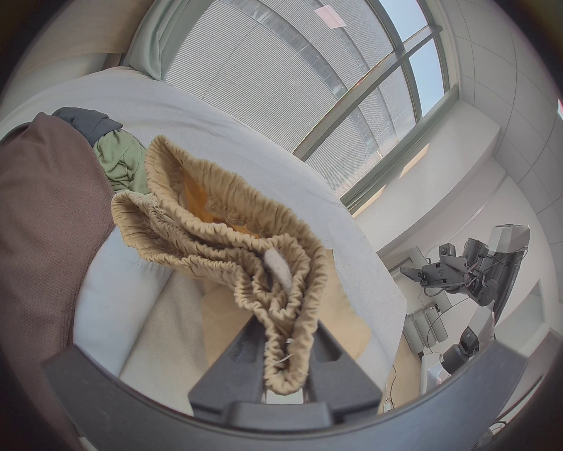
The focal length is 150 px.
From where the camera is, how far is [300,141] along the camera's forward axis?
1.387 metres

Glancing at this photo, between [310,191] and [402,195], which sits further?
[402,195]

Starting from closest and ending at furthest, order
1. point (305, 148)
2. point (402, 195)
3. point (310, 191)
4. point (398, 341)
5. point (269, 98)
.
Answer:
point (398, 341), point (310, 191), point (269, 98), point (305, 148), point (402, 195)

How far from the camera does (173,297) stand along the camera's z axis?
136 millimetres

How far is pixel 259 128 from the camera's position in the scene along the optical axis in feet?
3.756

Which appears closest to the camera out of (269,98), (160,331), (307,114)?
(160,331)

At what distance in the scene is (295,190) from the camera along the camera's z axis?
61.3 centimetres

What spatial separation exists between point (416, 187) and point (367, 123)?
100.9cm

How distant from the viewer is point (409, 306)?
5.615 ft

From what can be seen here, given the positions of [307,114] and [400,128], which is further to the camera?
[400,128]

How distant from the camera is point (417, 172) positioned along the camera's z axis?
1479mm

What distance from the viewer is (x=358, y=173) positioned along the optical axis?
73.23 inches

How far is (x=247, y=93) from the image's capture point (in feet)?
2.894

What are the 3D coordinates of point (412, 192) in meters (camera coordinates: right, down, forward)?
(1.648, -0.417, 1.521)

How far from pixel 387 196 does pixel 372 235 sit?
55.5cm

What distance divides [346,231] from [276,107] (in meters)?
1.096

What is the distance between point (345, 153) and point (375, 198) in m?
0.813

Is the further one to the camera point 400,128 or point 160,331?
point 400,128

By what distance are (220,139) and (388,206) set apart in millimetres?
2066

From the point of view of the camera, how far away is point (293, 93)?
0.985 metres

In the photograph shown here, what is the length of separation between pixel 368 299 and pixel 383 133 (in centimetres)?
190.6

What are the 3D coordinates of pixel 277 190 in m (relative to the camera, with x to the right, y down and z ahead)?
(-0.012, -0.118, 0.496)

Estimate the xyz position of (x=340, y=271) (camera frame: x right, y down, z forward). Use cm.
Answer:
(17.2, 13.4, 41.6)
